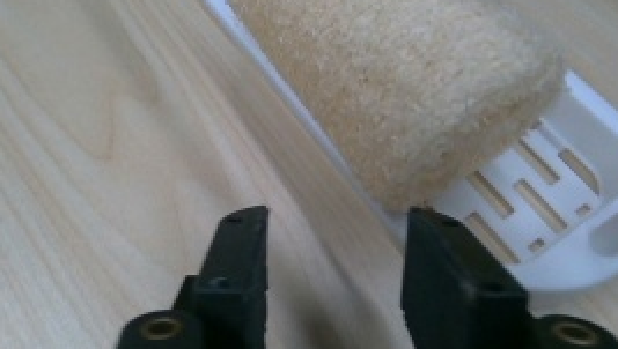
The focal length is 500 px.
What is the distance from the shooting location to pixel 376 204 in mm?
141

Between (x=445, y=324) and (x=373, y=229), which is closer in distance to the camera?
(x=445, y=324)

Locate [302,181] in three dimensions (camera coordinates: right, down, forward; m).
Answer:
(-0.002, 0.002, 0.144)

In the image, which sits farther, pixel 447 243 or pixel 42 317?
pixel 42 317

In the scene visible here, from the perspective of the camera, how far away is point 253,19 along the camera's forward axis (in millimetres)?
132

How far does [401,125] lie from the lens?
108 mm

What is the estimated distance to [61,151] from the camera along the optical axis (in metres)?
0.145

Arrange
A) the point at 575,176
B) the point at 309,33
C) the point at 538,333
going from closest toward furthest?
1. the point at 538,333
2. the point at 309,33
3. the point at 575,176

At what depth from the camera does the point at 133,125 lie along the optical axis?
150mm

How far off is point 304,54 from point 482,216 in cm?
6.5

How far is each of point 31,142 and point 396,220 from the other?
109 millimetres

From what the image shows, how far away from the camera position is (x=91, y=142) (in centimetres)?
14.7

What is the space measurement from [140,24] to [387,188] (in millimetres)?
105

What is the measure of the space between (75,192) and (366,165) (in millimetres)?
82

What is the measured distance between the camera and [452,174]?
12.5 centimetres

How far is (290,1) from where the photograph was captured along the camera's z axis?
12.2 centimetres

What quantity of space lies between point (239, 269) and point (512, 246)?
0.287 feet

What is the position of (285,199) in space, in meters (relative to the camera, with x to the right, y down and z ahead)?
(-0.007, 0.007, 0.141)

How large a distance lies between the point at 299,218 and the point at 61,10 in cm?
11.1

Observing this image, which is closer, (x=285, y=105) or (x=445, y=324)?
(x=445, y=324)

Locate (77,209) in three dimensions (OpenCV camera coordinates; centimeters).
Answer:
(-6.4, 1.0, 13.7)

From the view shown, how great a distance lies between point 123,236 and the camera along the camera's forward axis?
13.3cm

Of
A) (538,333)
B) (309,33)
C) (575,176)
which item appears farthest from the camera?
(575,176)
